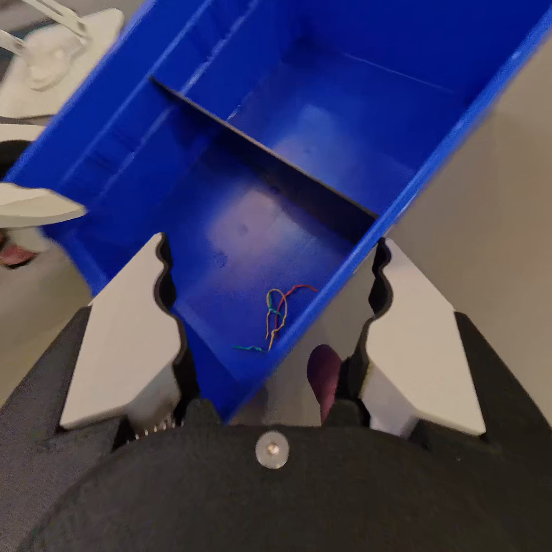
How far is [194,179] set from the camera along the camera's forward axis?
0.253 m

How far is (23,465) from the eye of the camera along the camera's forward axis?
52 millimetres

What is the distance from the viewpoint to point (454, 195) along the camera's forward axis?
7.26 inches

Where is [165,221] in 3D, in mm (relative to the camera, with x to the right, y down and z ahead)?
(-104, -52, 254)

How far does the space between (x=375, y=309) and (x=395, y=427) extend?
0.158 feet

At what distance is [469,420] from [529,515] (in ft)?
0.050

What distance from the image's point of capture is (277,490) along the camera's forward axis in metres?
0.047

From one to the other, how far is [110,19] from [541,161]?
1.713ft

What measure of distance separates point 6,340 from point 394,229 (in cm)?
40.1

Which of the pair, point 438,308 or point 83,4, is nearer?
point 438,308

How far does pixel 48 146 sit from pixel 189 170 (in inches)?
4.20

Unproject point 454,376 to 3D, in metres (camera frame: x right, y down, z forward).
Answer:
(0.043, 0.024, 0.069)

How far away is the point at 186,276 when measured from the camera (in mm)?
237

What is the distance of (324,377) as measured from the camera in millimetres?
190

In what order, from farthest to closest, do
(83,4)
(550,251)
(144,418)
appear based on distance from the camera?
(83,4) > (550,251) > (144,418)

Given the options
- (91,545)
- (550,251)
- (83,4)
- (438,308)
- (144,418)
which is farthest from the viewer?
(83,4)

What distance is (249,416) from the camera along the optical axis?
0.202m

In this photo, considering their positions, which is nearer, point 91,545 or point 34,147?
point 91,545

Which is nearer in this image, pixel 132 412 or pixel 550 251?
pixel 132 412

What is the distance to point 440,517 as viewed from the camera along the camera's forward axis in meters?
0.045

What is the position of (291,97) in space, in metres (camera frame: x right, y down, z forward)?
(0.013, -0.161, 0.238)

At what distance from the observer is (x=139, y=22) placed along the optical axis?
0.169m

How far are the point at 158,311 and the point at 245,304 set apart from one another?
13.3 cm
